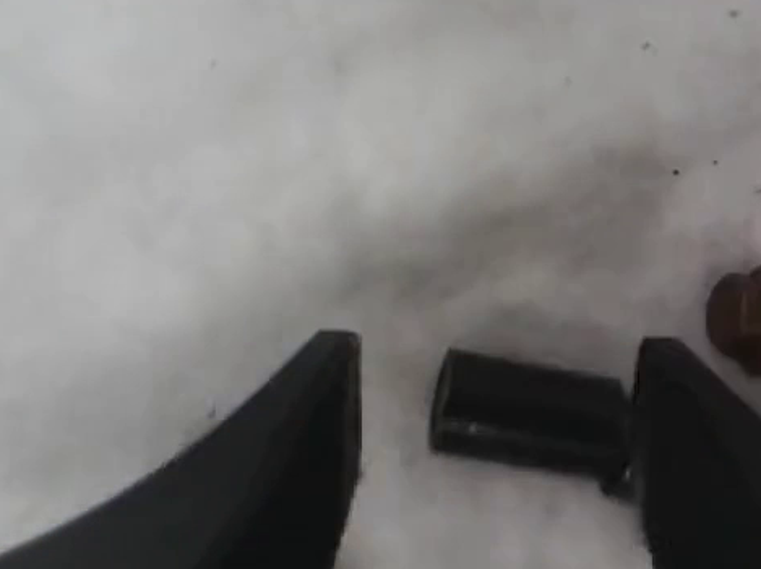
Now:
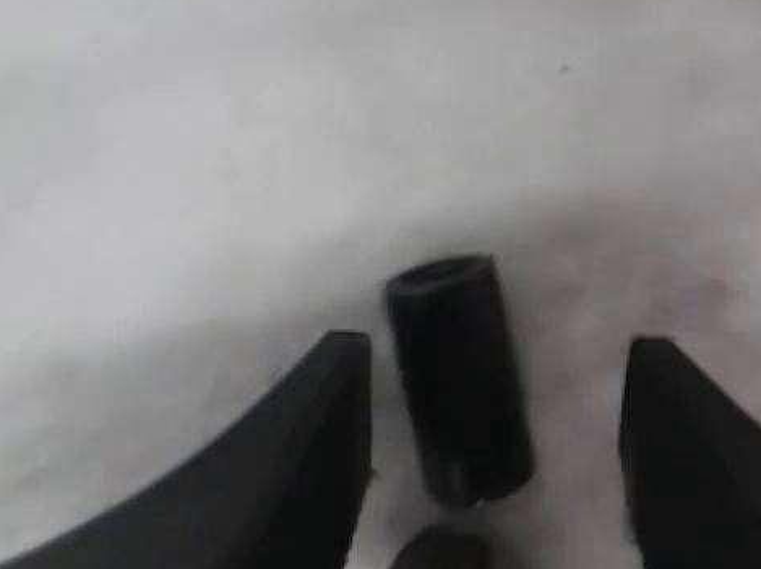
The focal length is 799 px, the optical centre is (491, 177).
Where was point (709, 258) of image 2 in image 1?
[399, 210]
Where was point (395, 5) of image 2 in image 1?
[69, 32]
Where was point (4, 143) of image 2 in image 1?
out of view
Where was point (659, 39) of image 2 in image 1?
[316, 26]
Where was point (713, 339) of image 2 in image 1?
[414, 282]
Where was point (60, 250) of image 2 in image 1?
out of view
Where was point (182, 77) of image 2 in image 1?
out of view
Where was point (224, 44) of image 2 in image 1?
out of view
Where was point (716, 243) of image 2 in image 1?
[402, 196]
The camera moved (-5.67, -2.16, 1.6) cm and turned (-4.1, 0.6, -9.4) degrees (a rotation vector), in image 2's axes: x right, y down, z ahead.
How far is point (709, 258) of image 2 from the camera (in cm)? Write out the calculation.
Match in image 1: (399, 210)
Lens distortion: small
Without the rotation = (399, 210) rotated by (4.1, -0.6, 9.4) degrees = (391, 137)
Parallax in x = 391 − 709 = -318 px
Pixels from centre = 391 − 491 = -100 px
Depth = (focal length × move right − pixels from centre × move ahead) ÷ parallax = (799 × (-5.67) − (-100) × 1.6) ÷ (-318) = (-4530.33 − (-160)) ÷ (-318) = -4370.33 ÷ (-318) = 13.7 cm
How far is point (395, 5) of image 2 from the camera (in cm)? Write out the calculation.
Match in image 1: (69, 32)
Lens distortion: small
Without the rotation = (69, 32) rotated by (4.1, -0.6, 9.4) degrees = (85, -99)
Parallax in x = 85 − 395 = -310 px
Pixels from centre = 85 − 491 = -406 px
Depth = (focal length × move right − pixels from centre × move ahead) ÷ parallax = (799 × (-5.67) − (-406) × 1.6) ÷ (-310) = (-4530.33 − (-649.6)) ÷ (-310) = -3880.73 ÷ (-310) = 12.5 cm
